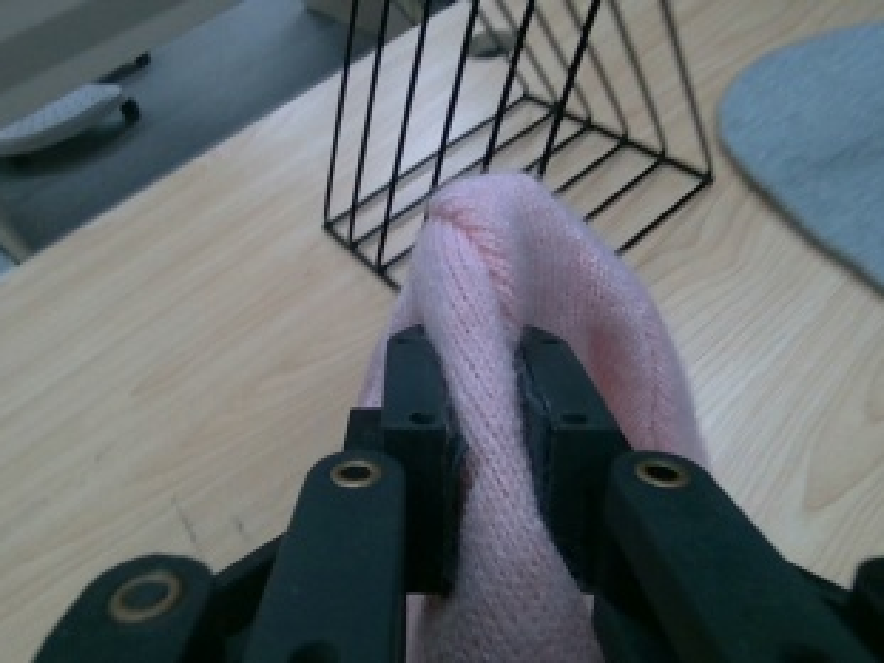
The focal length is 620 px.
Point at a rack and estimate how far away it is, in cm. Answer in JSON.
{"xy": [532, 86], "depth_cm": 47.4}
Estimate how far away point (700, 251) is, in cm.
34.3
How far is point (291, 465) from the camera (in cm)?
30.9
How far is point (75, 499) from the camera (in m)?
0.320
